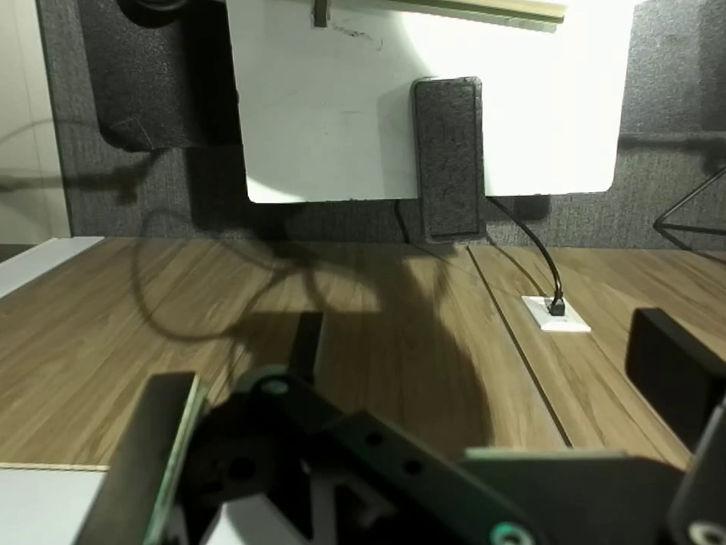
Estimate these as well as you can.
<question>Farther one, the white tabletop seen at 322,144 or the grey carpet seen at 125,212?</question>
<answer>grey carpet</answer>
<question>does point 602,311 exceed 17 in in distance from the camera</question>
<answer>Yes</answer>
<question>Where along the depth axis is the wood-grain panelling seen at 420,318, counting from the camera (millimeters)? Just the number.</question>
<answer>999</answer>
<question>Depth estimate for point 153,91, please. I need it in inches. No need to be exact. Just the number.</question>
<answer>20</answer>
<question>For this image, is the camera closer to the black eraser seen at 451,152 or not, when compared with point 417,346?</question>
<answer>Yes</answer>
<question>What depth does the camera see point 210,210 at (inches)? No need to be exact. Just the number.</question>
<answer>58</answer>
